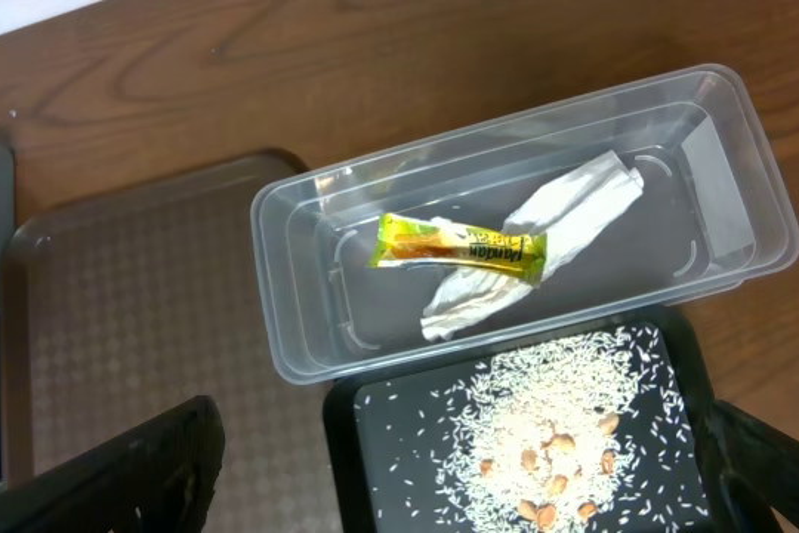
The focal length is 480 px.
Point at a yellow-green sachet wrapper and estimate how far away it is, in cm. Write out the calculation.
Location: (416, 243)
Endpoints: (377, 239), (545, 257)
Size in the image = sqrt((545 - 377)^2 + (257 - 239)^2) = 169 px
Real size: about 12.9 cm
Depth = focal length * real size / size in the image = 480 * 12.9 / 169 = 36.6 cm
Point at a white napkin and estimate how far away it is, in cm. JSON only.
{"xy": [577, 205], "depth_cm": 36.3}
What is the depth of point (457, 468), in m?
0.36
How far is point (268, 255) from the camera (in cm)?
31.2
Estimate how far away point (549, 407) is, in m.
0.36
